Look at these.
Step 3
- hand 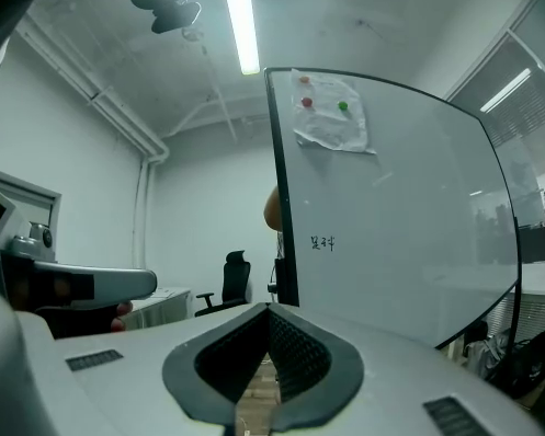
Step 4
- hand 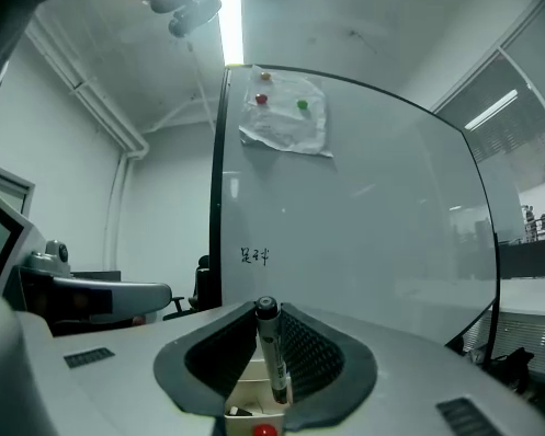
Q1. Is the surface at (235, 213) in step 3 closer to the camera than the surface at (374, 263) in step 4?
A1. no

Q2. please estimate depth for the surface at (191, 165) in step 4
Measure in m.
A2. about 2.21 m

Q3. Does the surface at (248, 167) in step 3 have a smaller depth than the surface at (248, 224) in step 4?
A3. no

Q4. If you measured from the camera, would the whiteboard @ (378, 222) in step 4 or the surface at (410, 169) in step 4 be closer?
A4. the whiteboard @ (378, 222) in step 4

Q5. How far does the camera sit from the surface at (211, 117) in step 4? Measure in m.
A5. about 1.94 m

